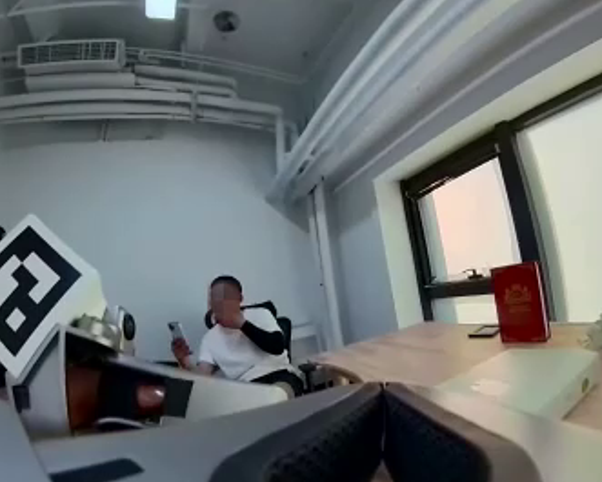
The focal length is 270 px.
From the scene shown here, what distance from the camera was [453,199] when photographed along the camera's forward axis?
1634 millimetres

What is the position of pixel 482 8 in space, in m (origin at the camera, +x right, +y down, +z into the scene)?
(0.630, -0.927, 0.709)

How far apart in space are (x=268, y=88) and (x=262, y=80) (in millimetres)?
100

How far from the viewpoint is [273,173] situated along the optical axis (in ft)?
9.494

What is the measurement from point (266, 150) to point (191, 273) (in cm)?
144.4

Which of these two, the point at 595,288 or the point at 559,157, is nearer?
the point at 595,288

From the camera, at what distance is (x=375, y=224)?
6.422 feet

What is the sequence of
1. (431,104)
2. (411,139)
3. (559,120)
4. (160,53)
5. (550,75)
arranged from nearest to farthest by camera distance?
(550,75) < (559,120) < (431,104) < (411,139) < (160,53)

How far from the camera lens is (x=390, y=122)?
1.688 meters

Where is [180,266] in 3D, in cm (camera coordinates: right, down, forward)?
(-107.7, 22.1, 248.9)

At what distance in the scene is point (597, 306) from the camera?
2.576 feet

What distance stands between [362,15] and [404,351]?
234.4cm

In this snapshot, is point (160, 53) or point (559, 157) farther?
point (160, 53)

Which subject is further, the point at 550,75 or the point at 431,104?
the point at 431,104

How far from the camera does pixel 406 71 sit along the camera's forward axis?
3.695 feet

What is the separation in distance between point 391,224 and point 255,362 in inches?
50.45

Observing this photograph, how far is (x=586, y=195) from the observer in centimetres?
82.8

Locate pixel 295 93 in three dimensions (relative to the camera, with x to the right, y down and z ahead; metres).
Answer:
(-0.123, -1.622, 2.893)

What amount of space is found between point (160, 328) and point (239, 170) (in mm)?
1627

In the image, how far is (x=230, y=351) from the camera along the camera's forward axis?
146.3cm

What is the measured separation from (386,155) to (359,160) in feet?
1.149

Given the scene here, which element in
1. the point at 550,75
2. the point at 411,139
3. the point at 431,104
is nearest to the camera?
the point at 550,75

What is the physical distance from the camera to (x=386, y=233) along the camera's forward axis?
73.84 inches
